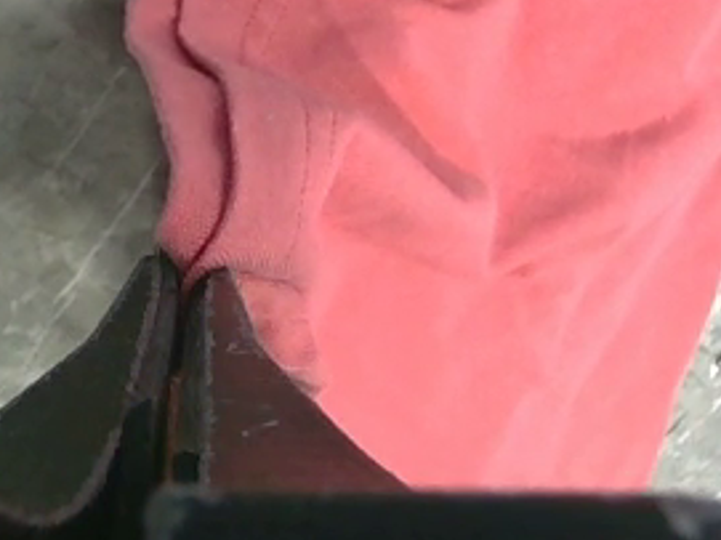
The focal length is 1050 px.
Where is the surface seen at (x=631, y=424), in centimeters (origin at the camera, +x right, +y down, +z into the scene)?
(10.4, 5.9, 43.0)

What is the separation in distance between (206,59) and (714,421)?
36.4cm

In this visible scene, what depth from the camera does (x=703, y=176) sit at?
14.27 inches

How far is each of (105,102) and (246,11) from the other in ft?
0.120

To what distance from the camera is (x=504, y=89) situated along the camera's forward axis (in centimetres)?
27.9

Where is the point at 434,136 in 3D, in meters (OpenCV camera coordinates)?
(0.018, -0.033, 0.259)

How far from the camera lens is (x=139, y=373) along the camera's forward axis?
9.9cm

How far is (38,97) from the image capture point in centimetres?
21.0

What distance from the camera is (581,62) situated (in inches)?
11.44

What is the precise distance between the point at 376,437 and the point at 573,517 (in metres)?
0.282

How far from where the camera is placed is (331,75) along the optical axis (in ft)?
0.764

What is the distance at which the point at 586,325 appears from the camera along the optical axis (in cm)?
36.2

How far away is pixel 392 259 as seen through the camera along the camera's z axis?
278mm

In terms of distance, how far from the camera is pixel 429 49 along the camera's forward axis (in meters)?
0.247

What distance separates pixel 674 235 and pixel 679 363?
0.238 ft

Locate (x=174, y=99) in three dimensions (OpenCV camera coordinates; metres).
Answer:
(-0.038, -0.035, 0.209)

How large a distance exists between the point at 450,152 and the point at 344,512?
235mm
